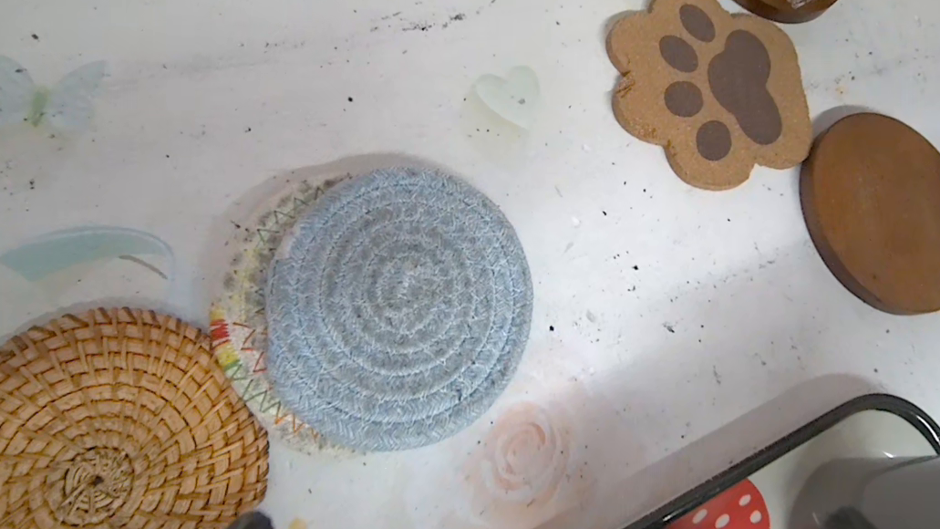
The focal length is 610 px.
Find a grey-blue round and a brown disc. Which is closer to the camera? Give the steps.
Grey-blue round: at (399, 307), depth ≈ 24.8 cm
Brown disc: at (887, 213), depth ≈ 34.3 cm
Depths: 24.8 < 34.3
Answer: grey-blue round
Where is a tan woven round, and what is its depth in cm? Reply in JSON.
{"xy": [78, 487], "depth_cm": 20.7}
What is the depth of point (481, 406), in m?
0.245
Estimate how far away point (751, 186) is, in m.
0.334
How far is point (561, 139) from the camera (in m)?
0.309
